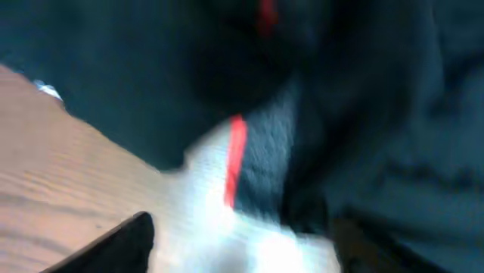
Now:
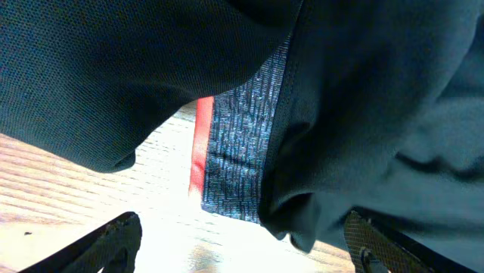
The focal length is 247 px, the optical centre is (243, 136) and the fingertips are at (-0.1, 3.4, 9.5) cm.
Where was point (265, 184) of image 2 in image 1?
[285, 191]
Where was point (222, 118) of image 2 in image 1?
[252, 138]
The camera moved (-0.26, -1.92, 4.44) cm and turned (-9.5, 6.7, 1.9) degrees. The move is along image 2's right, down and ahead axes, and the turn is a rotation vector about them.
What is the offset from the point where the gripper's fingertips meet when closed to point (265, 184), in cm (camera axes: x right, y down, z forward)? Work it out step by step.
Match in image 1: (285, 191)
Lens distortion: small
With the camera's turn undone = (285, 191) rotated by (9.5, -6.7, -1.9) degrees = (256, 148)
Disparity in y = 148 - 184 = -36 px
Pixels from centre = 148 - 136 = 12 px
Depth = (focal length · move down - pixels from centre · move ahead) / disparity = (247 · (-1.92) - 12 · 4.44) / (-36) = (-474.24 - 53.28) / (-36) = -527.52 / (-36) = 14.7 cm
Right of the camera = (x - centre x) · depth / focal length = (265 - 243) · 14.7 / 247 = 1.3 cm
Down from the camera = (y - centre y) · depth / focal length = (184 - 136) · 14.7 / 247 = 2.9 cm
Offset = (right, down, depth) - fingertips = (1.3, 2.9, 14.7) - (-0.1, 3.4, 9.5) = (1.4, -0.5, 5.2) cm
If I closed now, would that point be between the fingertips? no
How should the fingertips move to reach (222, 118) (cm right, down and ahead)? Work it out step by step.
Match in image 1: (252, 138)
Lens distortion: small
With the camera's turn undone = (252, 138) rotated by (9.5, -6.7, -1.9) degrees = (222, 97)
Disparity in y = 97 - 118 = -21 px
Pixels from centre = 97 - 136 = -39 px
Depth = (focal length · move down - pixels from centre · move ahead) / disparity = (247 · (-1.92) - (-39) · 4.44) / (-21) = (-474.24 - (-173.16)) / (-21) = -301.08 / (-21) = 14.3 cm
Right of the camera = (x - centre x) · depth / focal length = (222 - 243) · 14.3 / 247 = -1.2 cm
Down from the camera = (y - centre y) · depth / focal length = (118 - 136) · 14.3 / 247 = -1.0 cm
Offset = (right, down, depth) - fingertips = (-1.2, -1.0, 14.3) - (-0.1, 3.4, 9.5) = (-1.1, -4.4, 4.8) cm
If I closed now, would that point be between the fingertips? no
